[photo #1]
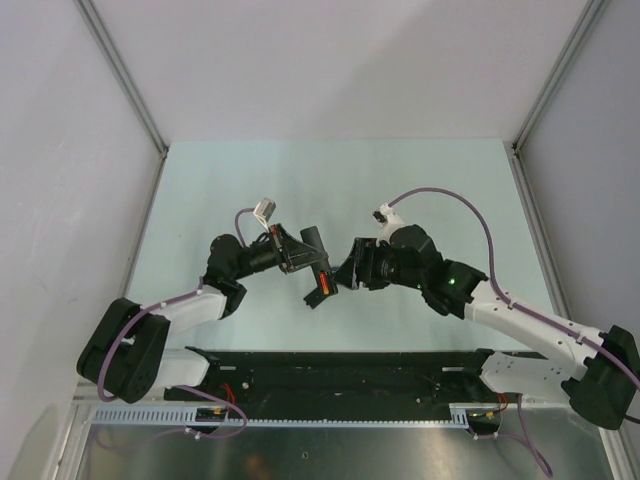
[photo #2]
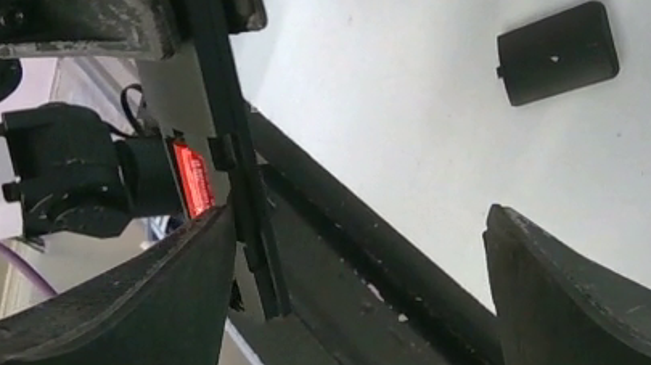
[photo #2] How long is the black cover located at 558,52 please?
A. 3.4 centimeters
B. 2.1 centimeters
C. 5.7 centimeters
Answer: C
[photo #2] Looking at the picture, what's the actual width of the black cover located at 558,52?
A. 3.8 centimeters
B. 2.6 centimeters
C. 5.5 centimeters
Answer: A
